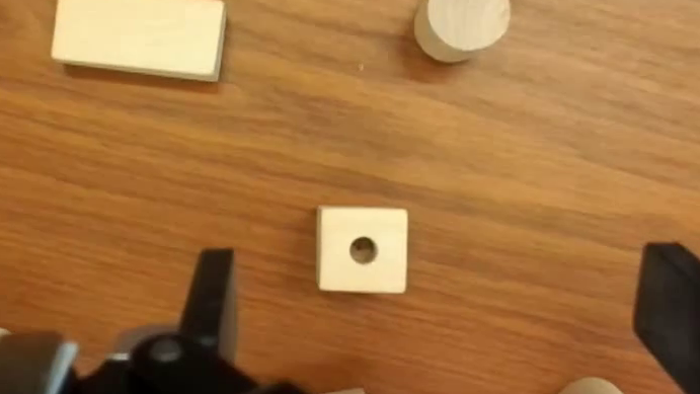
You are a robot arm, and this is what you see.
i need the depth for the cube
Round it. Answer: 10 inches
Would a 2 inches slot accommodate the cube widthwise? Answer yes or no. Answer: yes
